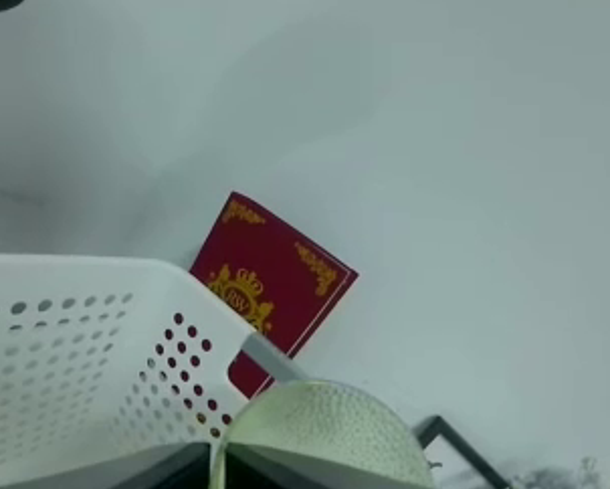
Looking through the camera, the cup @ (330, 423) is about 11.7 cm away.
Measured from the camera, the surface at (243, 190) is 48.1 cm away.
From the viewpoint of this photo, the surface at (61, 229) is 41.9 cm away.
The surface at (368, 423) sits 12.0 cm from the camera.
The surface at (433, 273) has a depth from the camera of 38.1 cm.
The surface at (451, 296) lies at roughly 37.1 cm from the camera.
